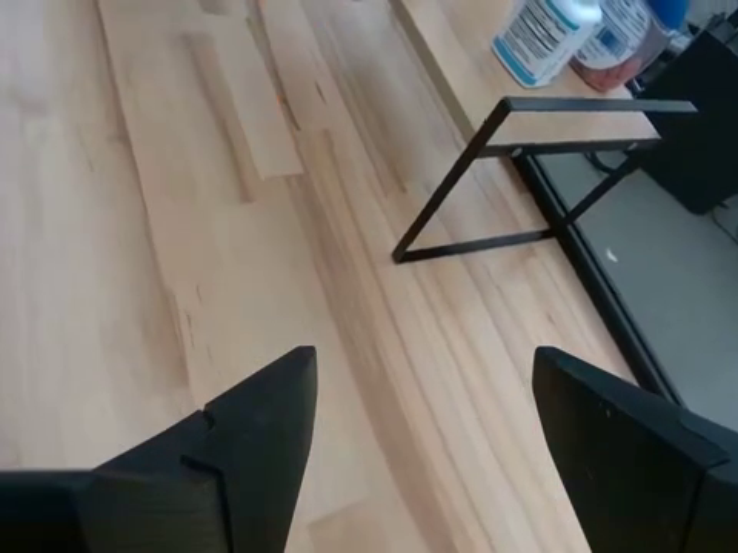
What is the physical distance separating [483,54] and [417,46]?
0.052 metres

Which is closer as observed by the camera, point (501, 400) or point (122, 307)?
point (122, 307)

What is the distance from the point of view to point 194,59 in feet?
1.535

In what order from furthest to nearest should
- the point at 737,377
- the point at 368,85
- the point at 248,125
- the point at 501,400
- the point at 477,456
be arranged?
the point at 737,377
the point at 368,85
the point at 248,125
the point at 501,400
the point at 477,456

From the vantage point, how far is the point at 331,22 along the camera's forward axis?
0.568 m

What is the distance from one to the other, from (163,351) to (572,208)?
0.427m

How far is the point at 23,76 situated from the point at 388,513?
0.429 metres

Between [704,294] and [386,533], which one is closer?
[386,533]

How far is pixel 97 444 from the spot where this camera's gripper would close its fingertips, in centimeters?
26.5

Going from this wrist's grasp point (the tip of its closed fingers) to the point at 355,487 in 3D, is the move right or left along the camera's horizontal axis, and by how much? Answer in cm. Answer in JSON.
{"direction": "left", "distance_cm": 2.2}

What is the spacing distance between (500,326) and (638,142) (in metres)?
0.190

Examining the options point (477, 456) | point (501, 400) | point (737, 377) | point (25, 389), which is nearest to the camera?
point (25, 389)

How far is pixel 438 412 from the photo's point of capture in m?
0.382

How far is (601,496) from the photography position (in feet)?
0.258

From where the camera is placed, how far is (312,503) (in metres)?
0.319

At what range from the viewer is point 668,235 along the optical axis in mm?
2117

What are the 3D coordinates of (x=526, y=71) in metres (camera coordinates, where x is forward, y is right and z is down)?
(0.358, 0.115, -0.149)

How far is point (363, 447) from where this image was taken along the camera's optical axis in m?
0.348

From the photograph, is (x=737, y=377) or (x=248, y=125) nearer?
(x=248, y=125)

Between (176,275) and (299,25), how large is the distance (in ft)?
1.105

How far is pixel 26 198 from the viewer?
1.146 ft

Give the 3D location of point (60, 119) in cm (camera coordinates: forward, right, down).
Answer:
(38.8, -23.6, -12.1)

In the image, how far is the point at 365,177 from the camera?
18.57 inches

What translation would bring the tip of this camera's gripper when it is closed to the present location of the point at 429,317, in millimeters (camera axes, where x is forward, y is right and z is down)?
(312, 38, 16)

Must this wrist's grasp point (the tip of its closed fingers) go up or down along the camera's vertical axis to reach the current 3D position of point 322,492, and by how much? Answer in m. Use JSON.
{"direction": "down", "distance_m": 0.122}

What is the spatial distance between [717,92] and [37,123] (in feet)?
7.816

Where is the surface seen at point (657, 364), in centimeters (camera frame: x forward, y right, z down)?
(46.4, 27.6, 8.4)
